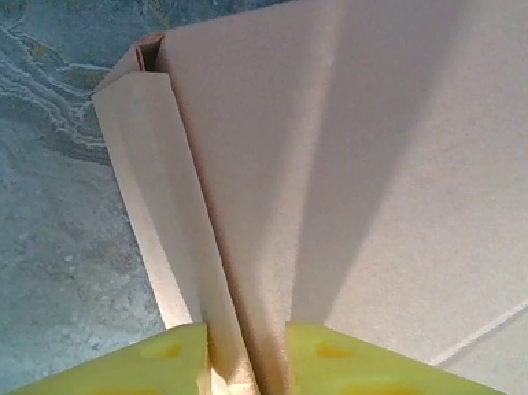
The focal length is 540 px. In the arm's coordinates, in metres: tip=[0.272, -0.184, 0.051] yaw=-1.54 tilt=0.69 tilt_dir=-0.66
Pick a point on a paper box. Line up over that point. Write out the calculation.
Paper box: pixel (417, 165)
Spot straight below the gripper: (244, 354)
Error right in the image ~ 0.035 m
Error up in the image ~ 0.033 m
Image right, in the arm's axes = (cos(yaw), sin(yaw)) = (cos(-1.54), sin(-1.54)) = (0.031, -1.000)
Image up, in the arm's axes = (-sin(yaw), cos(yaw)) = (1.000, 0.031)
Move = error right * image right + error up * image up = 0.035 * (0.031, -1.000) + 0.033 * (1.000, 0.031) = (0.034, -0.034) m
Target = tip + move = (0.272, -0.184) + (0.034, -0.034) = (0.306, -0.218) m
Distance to move = sqrt(0.034**2 + (-0.034)**2) = 0.048 m
Lined up to begin with (within 0.02 m)? 0.048 >= 0.02, so no
